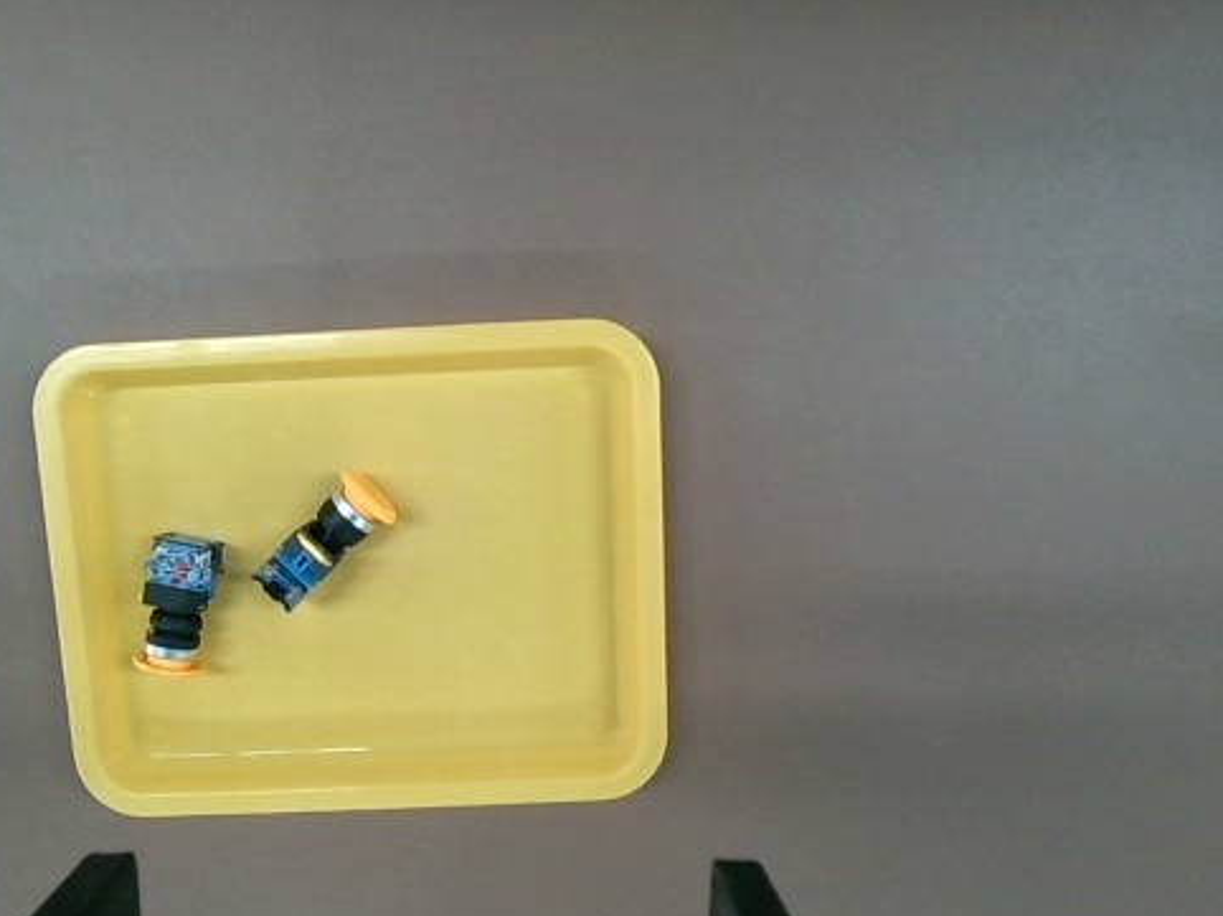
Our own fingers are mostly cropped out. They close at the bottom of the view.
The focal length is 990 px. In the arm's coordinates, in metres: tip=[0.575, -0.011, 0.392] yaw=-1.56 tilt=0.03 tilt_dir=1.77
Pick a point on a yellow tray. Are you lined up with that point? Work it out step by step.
Yellow tray: at (521, 574)
Going straight down, the gripper lands at: (495, 547)
Error right in the picture: about 0.015 m
Error up in the picture: about -0.015 m
Picture right, in the arm's axes = (cos(yaw), sin(yaw)) = (cos(-1.56), sin(-1.56)) = (0.011, -1.000)
Picture up, in the arm's axes = (-sin(yaw), cos(yaw)) = (1.000, 0.011)
Move = error right * picture right + error up * picture up = 0.015 * (0.011, -1.000) + (-0.015) * (1.000, 0.011) = (-0.015, -0.015) m
Target = tip + move = (0.575, -0.011) + (-0.015, -0.015) = (0.560, -0.026) m
Length of the move = sqrt((-0.015)^2 + (-0.015)^2) = 0.021 m
Lined up (within 0.02 m)? 0.021 >= 0.02, so no
